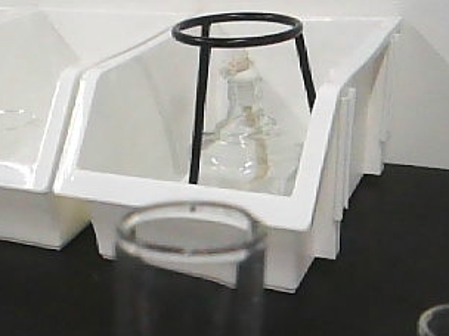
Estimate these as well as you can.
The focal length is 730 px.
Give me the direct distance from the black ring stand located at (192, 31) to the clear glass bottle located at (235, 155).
~9.1 cm
